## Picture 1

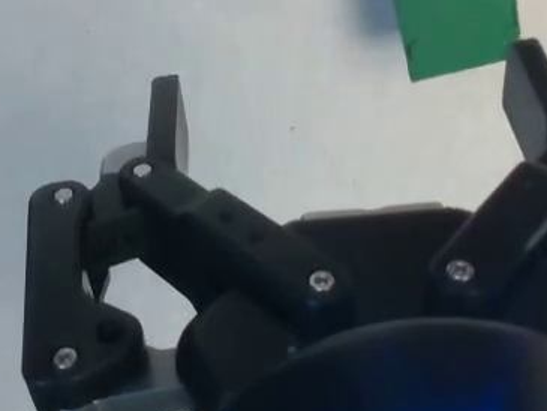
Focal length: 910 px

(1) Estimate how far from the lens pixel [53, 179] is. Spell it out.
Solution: fifty-two centimetres
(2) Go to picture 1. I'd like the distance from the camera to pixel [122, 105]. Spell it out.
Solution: forty-nine centimetres
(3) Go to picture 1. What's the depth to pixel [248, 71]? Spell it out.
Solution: forty-eight centimetres
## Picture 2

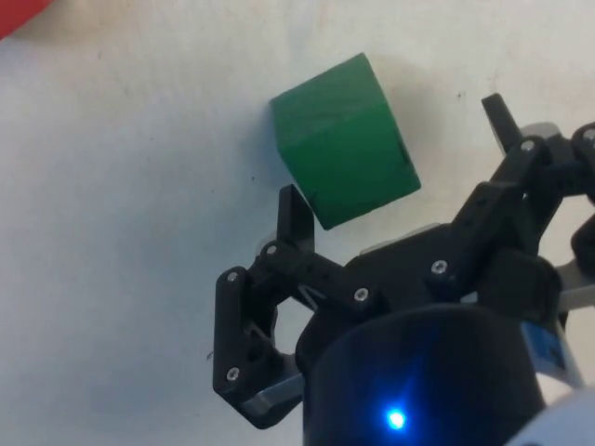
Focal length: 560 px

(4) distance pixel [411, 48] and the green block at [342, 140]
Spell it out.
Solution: six centimetres
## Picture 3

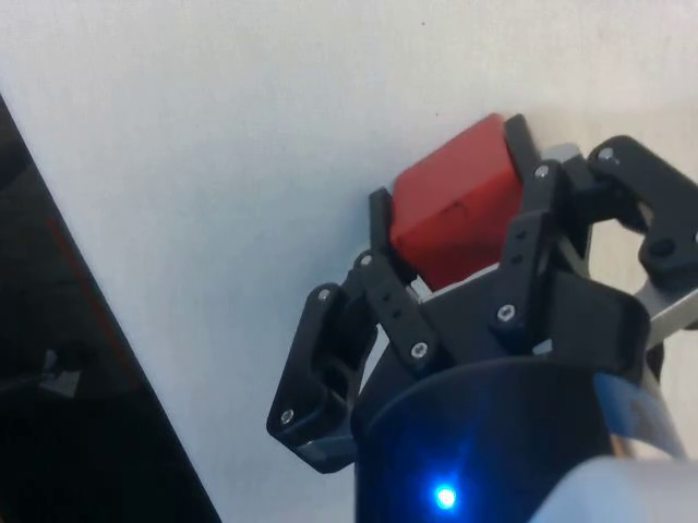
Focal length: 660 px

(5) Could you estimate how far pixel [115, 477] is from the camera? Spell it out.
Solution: one hundred forty centimetres
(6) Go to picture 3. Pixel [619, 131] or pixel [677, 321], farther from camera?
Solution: pixel [619, 131]
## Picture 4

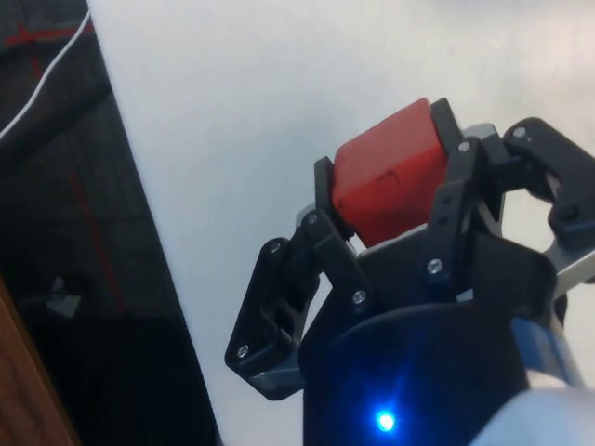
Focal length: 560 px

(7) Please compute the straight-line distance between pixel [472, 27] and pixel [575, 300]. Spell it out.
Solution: twenty-three centimetres
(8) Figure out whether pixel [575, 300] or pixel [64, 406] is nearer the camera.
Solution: pixel [575, 300]
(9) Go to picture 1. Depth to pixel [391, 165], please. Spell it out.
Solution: fifty-two centimetres
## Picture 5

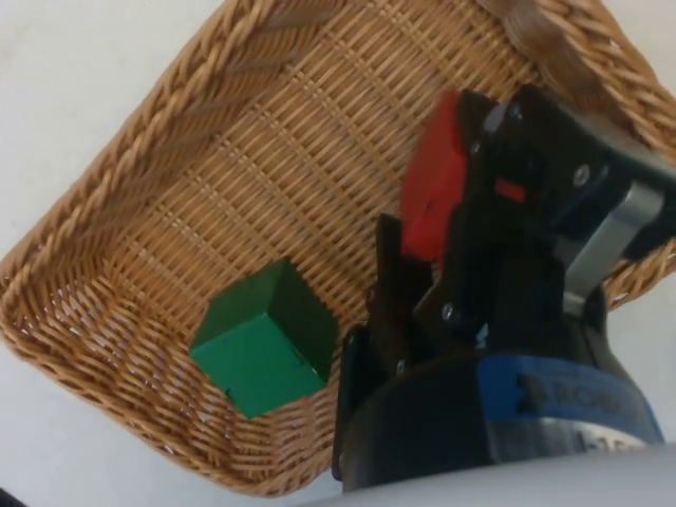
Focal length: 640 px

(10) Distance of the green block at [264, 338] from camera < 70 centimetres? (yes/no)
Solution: yes
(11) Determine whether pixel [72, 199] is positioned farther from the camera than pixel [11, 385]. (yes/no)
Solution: no
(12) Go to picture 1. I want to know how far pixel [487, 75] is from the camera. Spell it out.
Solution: forty-eight centimetres
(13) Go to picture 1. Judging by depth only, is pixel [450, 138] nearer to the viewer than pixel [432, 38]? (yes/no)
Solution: no
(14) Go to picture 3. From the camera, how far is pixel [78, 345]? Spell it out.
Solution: one hundred forty-three centimetres
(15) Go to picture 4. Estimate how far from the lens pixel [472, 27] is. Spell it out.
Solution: thirty-five centimetres
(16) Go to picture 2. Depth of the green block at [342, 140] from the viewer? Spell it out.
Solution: twenty-four centimetres
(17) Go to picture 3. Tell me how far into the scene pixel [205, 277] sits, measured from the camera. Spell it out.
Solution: thirty-one centimetres
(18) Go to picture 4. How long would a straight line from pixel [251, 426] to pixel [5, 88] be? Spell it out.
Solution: one hundred four centimetres
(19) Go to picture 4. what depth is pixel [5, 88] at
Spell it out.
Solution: one hundred twenty-six centimetres
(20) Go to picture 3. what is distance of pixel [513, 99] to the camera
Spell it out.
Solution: twenty-five centimetres
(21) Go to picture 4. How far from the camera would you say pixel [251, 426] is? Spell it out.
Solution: fifty-eight centimetres
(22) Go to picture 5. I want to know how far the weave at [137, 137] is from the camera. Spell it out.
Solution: twenty-six centimetres
